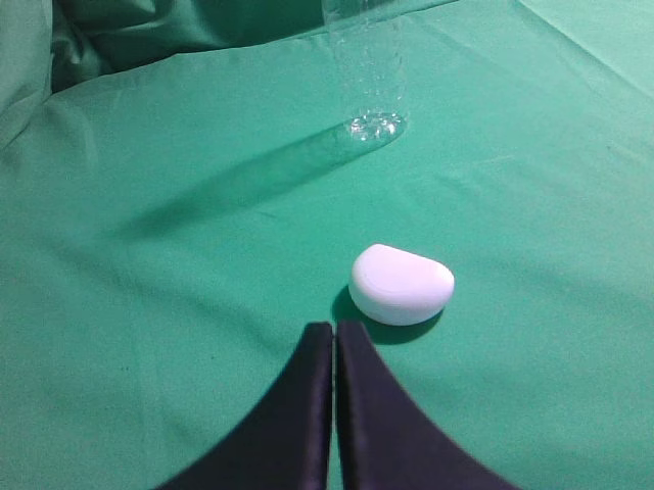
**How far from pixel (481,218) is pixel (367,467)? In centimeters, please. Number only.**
29.0

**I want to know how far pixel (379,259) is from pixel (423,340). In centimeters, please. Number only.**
5.1

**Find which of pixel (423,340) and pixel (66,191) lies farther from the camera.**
pixel (66,191)

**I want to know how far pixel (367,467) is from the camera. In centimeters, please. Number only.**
6.4

